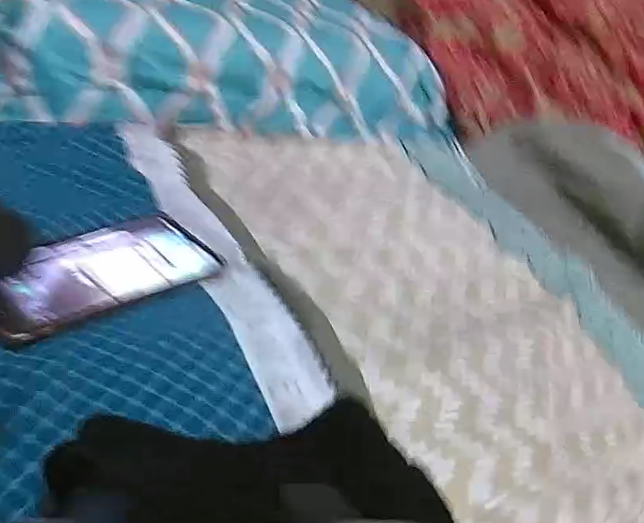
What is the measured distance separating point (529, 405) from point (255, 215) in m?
0.256

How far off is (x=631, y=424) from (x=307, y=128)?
45.7cm

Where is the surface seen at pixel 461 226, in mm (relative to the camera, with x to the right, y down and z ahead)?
(138, -37, 581)

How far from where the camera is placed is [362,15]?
823 mm

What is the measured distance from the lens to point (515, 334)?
1.428 feet

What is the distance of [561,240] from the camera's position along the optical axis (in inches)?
24.98

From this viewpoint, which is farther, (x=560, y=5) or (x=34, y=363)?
(x=560, y=5)

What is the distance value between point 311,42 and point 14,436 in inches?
23.71

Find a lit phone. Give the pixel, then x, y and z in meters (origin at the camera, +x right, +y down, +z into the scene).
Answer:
[102,279], at (-0.130, 0.009, 0.342)

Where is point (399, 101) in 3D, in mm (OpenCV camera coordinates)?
(103, -206, 749)

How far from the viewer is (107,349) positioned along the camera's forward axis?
297 millimetres

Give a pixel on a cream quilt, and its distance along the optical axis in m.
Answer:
(456, 340), 0.401 m

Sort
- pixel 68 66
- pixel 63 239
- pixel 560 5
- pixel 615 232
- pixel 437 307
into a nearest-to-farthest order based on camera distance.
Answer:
pixel 63 239
pixel 437 307
pixel 68 66
pixel 615 232
pixel 560 5

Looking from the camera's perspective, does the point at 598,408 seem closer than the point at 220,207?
Yes

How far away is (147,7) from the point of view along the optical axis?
0.613 m

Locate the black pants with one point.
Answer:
[183,451]

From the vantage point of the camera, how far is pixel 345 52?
2.385ft

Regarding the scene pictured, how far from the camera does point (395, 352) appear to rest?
0.366 metres

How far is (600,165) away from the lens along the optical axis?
0.711m

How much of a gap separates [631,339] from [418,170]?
0.300 m
